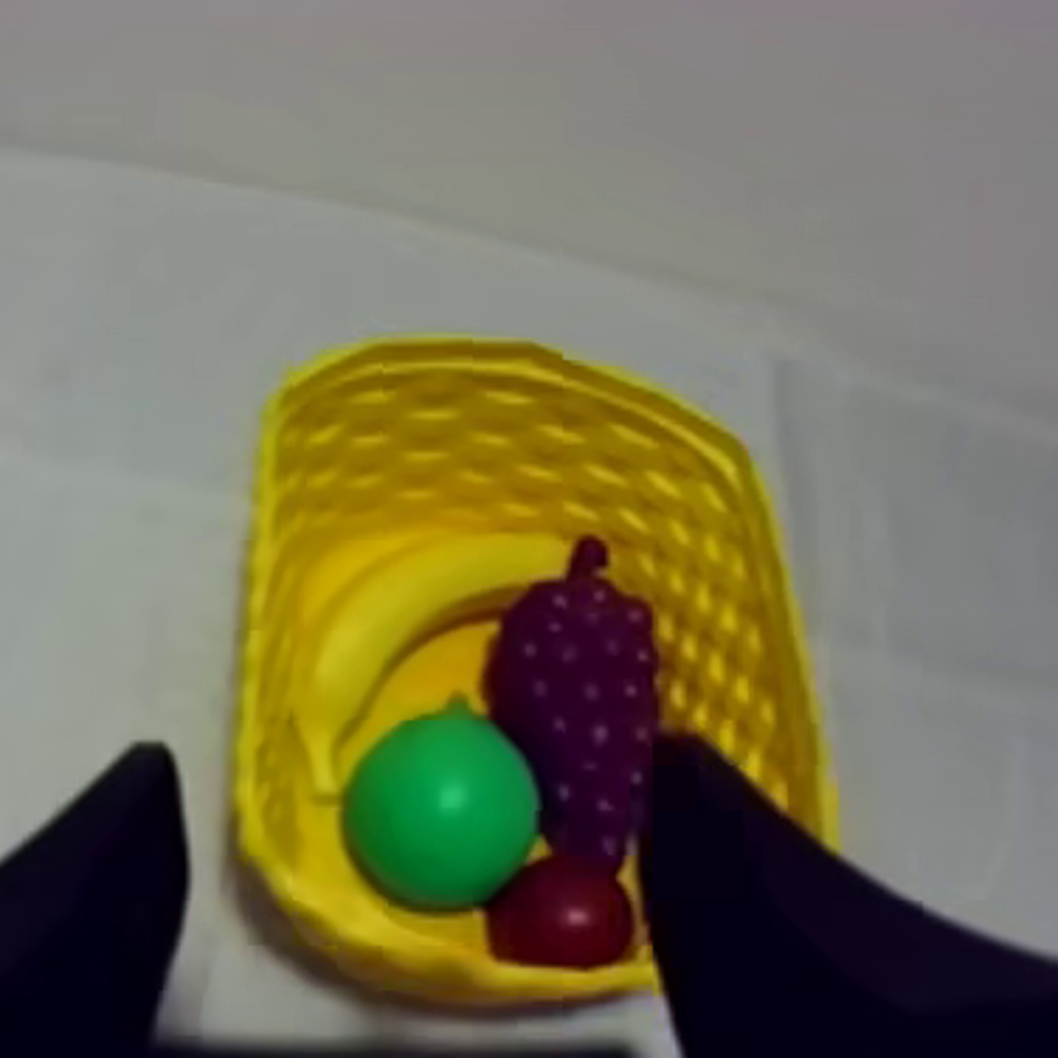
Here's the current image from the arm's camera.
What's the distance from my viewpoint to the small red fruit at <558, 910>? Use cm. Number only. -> 31.3
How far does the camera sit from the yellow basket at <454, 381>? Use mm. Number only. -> 383
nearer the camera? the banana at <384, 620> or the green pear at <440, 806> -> green pear
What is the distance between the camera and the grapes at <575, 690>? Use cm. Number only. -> 36.9
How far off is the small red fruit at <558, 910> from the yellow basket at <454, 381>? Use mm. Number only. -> 183
